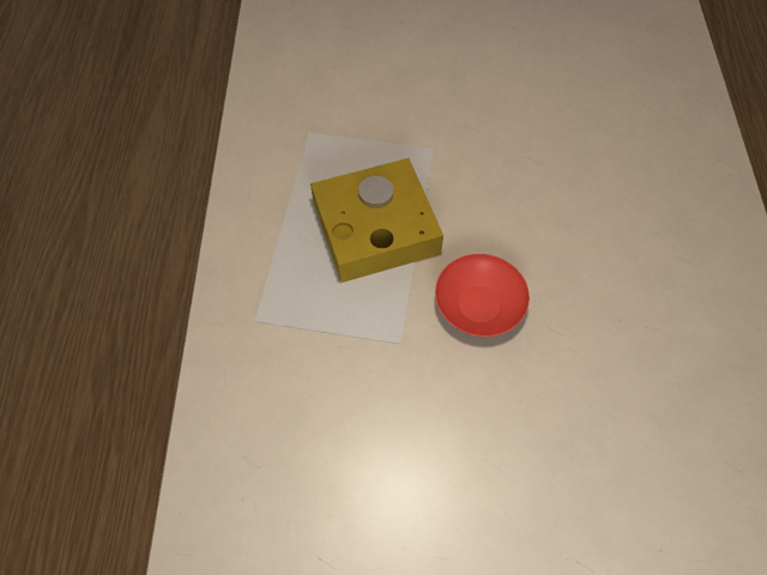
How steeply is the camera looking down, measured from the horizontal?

about 61°

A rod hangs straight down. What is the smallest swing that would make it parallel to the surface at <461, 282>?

about 57°

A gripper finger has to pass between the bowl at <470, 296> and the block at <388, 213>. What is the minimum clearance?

about 34 mm

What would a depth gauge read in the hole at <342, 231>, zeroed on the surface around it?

about 7 mm

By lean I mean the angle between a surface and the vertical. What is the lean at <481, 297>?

about 90°

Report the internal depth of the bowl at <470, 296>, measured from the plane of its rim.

about 33 mm

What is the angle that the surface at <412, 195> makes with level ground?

about 0°

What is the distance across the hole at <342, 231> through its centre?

about 31 mm

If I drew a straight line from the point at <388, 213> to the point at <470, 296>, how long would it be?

about 176 mm

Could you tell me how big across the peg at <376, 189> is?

about 53 mm

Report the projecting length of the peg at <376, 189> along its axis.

about 12 mm

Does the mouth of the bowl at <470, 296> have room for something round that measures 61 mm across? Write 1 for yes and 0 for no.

1

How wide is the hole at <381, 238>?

about 35 mm

